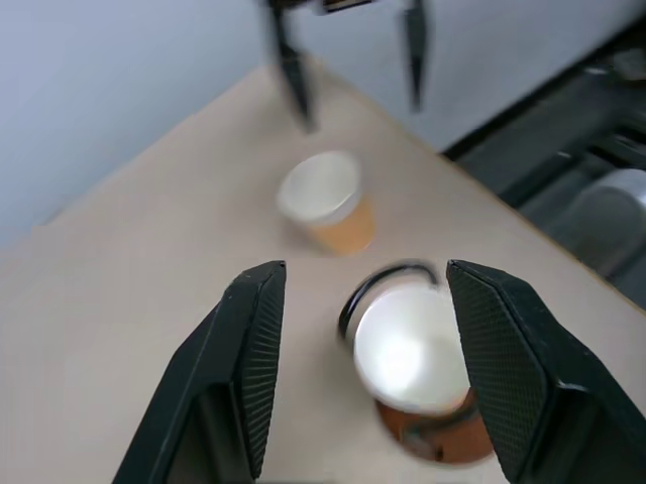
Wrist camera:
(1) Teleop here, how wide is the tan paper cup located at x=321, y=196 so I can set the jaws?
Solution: 6.8 centimetres
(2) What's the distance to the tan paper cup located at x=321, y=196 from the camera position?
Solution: 33.3 centimetres
